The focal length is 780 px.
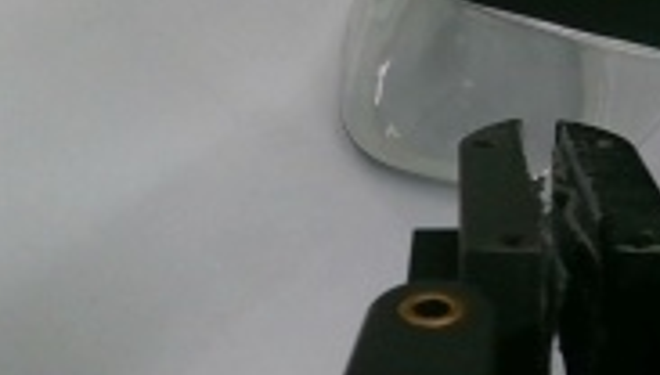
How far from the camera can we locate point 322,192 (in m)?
0.19

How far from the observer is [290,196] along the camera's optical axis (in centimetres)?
18.7

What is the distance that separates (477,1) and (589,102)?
0.123 feet

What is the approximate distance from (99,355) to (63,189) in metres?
0.04

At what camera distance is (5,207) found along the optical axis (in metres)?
0.18

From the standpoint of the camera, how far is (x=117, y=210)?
0.587 feet

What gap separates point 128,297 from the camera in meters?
0.17

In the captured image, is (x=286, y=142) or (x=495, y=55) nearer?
(x=495, y=55)

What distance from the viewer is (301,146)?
0.637ft

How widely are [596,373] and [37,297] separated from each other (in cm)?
12.5

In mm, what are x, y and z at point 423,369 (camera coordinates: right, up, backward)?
(8, -15, -63)

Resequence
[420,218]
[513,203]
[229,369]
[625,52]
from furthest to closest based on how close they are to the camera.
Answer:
[420,218], [229,369], [625,52], [513,203]

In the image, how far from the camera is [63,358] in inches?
6.36

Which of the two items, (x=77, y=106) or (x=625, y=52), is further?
(x=77, y=106)

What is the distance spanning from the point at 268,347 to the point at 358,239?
0.108 ft

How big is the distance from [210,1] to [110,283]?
81 millimetres

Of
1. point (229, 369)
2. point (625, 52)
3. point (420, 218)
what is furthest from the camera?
point (420, 218)

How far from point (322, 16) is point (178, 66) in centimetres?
4.2

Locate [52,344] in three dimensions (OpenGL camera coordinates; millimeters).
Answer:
(-53, -31, -163)

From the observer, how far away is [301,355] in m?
0.17

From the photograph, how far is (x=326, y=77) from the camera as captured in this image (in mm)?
206

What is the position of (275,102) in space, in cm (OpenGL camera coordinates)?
(-1.3, 2.1, -19.9)

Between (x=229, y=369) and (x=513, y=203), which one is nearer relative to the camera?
(x=513, y=203)
